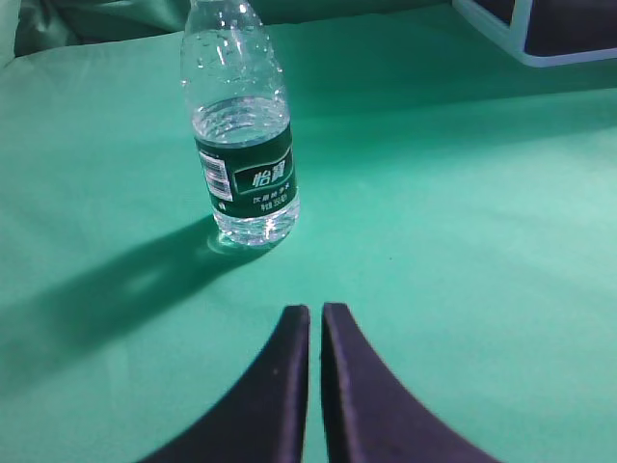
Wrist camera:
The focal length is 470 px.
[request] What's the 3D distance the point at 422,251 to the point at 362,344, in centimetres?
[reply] 22.3 cm
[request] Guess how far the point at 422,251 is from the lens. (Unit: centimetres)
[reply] 30.9 cm
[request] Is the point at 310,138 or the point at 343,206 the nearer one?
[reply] the point at 343,206
